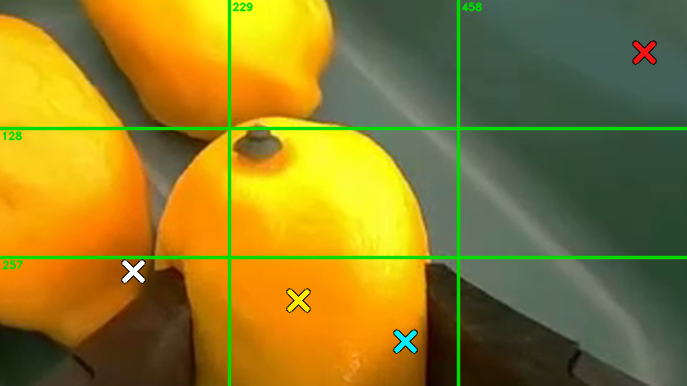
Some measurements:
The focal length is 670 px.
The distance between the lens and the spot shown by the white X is 11.6 cm.
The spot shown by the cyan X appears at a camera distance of 9.1 cm.
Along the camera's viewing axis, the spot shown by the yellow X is 8.8 cm out.
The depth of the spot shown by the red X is 13.8 cm.
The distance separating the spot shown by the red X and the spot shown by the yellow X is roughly 8.9 cm.
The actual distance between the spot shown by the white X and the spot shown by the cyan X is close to 5.3 cm.
